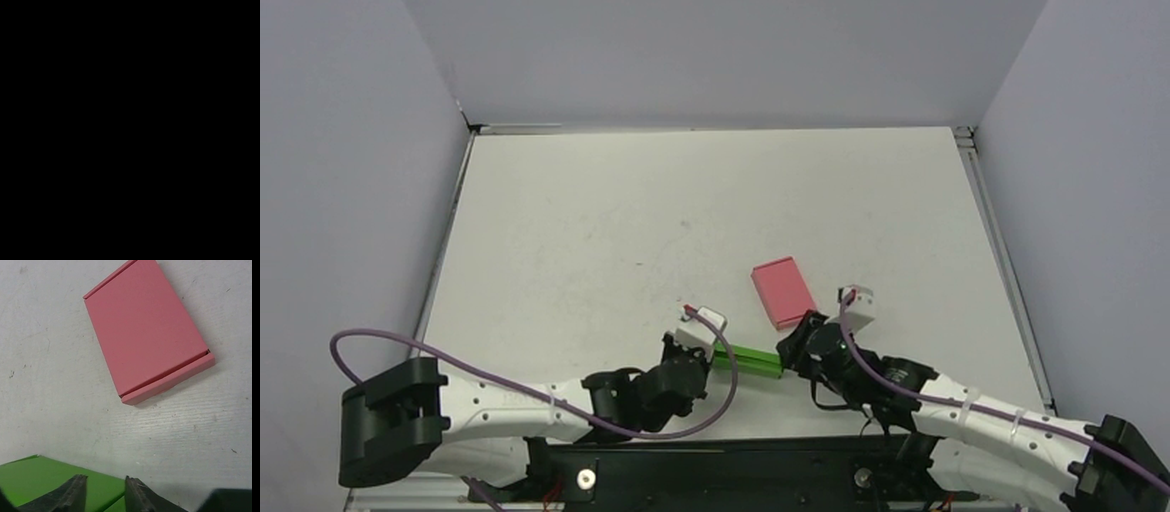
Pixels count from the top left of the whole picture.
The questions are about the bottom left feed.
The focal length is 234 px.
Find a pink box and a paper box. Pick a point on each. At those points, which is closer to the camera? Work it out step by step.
Pink box: at (145, 329), depth ≈ 19.4 cm
Paper box: at (37, 483), depth ≈ 17.3 cm
Compare the depths: 17.3 < 19.4
Answer: paper box
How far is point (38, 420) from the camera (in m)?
0.269
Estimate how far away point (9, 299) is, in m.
0.352
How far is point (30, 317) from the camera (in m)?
0.316
